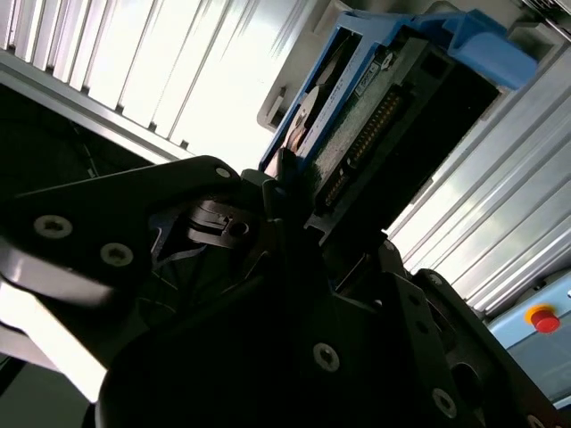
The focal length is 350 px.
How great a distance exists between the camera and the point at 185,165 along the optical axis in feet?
0.35

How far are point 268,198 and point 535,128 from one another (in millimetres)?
397

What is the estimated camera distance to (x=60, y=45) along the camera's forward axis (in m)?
0.36

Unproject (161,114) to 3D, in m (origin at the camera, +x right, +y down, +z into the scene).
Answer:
(-0.138, -0.109, 0.394)

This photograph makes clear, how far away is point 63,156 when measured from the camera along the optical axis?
1316 mm

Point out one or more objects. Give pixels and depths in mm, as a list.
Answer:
- disk (384,99): 105 mm

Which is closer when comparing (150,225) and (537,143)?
(150,225)

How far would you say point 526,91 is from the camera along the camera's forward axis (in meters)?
0.36

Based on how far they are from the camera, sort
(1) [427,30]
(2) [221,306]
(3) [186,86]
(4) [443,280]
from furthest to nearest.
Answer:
(3) [186,86] > (4) [443,280] > (1) [427,30] > (2) [221,306]

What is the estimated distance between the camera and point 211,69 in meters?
0.37

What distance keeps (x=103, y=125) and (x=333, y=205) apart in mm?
372

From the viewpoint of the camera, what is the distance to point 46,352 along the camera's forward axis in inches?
2.74

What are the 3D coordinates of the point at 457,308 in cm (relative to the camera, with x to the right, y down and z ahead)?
(5.6, 3.1, 11.4)

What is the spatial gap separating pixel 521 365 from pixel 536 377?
40 millimetres

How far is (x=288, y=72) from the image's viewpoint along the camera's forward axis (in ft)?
1.17

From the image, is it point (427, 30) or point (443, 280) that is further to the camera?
point (443, 280)

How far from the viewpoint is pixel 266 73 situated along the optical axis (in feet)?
1.20

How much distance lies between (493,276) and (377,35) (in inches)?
18.35
